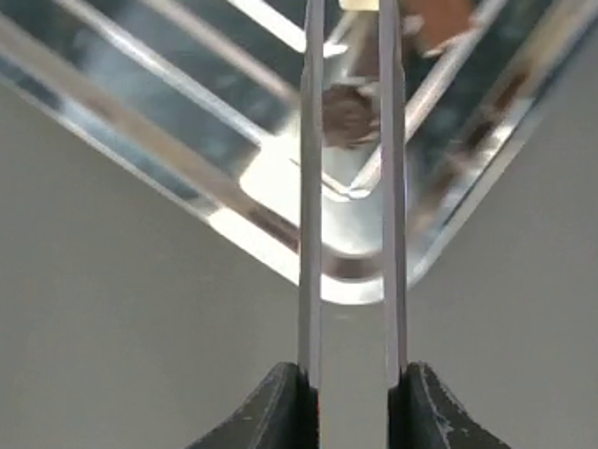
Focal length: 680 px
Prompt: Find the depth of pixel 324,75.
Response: Roughly 30.0 centimetres

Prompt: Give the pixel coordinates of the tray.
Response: 79,53

